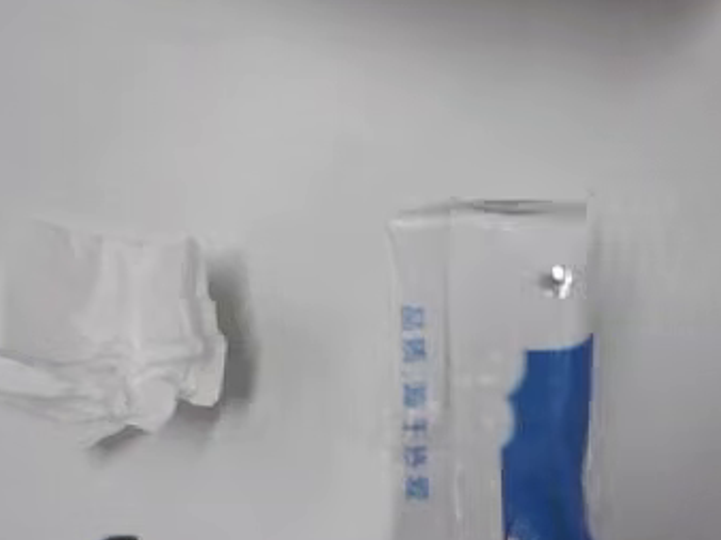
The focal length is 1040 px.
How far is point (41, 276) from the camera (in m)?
0.245
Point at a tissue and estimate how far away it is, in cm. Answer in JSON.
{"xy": [101, 334], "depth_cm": 24.8}
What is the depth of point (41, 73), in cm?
26.2
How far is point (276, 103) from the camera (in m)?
0.261
